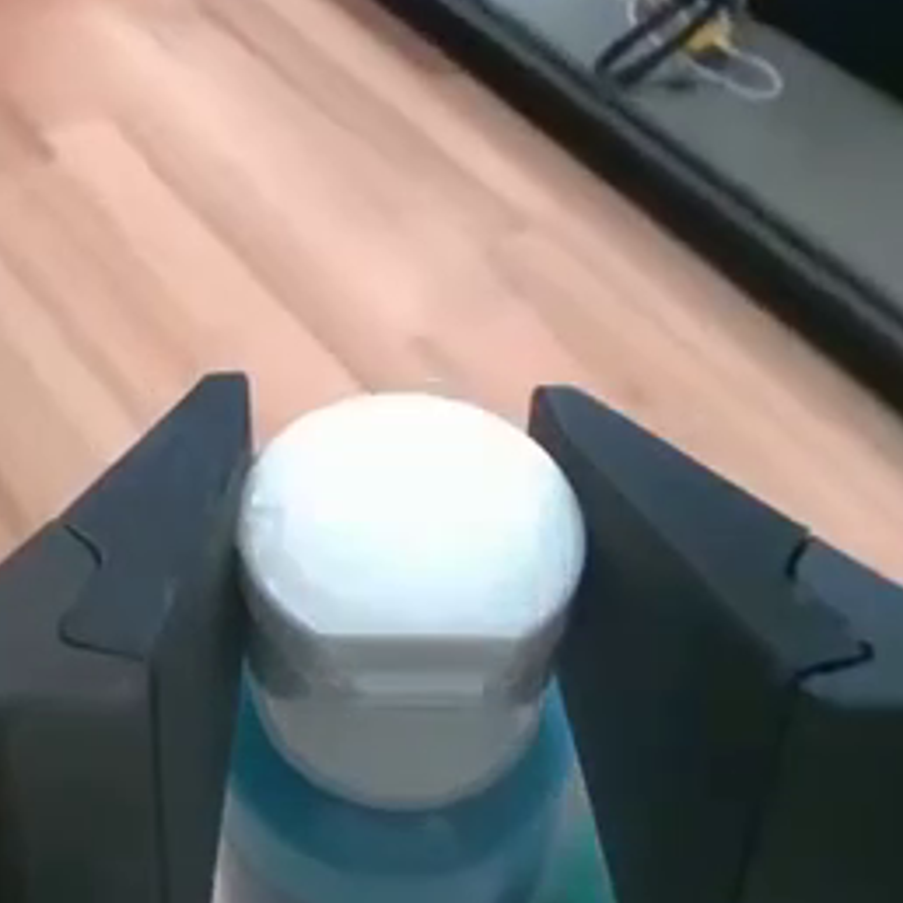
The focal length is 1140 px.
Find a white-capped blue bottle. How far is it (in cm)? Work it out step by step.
Position in the image: (411, 544)
Endpoints: (250, 663), (547, 678)
Span in the image = √((547 - 250)² + (678 - 663)²) = 297 px
True span ≈ 2.2 cm
Depth = focal length × true span / span in the image = 1140 × 2.2 / 297 = 8.4 cm
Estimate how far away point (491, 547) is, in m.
0.085
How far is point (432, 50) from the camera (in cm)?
42.2
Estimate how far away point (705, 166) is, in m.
0.367
